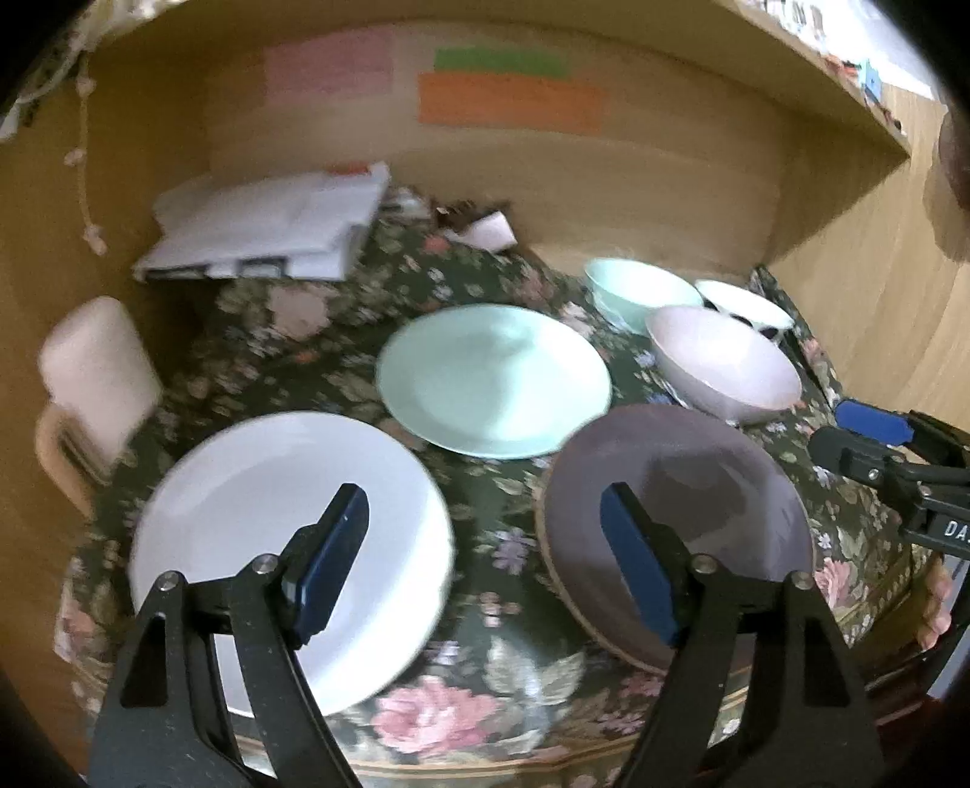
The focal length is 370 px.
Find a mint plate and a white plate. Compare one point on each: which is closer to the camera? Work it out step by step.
Mint plate: pixel (491, 379), depth ≈ 30.6 cm
White plate: pixel (273, 534), depth ≈ 18.3 cm
Depths: 18.3 < 30.6
Closer to the camera: white plate
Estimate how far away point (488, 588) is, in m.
0.171
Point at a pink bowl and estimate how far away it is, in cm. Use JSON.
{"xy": [722, 370], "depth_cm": 31.9}
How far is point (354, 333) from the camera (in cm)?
32.3
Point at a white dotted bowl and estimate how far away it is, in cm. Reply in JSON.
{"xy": [743, 307], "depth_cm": 42.3}
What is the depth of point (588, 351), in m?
0.319
